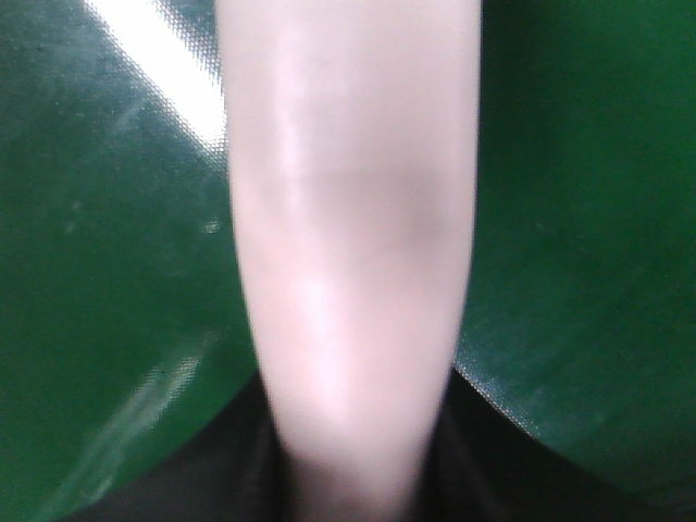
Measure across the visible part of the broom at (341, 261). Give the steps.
Actual size ≈ 3.9 cm
Endpoints: (238, 261), (470, 261)
Size in pixels = 470 - 238 = 232 px
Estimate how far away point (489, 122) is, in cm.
14.5
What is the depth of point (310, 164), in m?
0.073
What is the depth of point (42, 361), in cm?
16.6
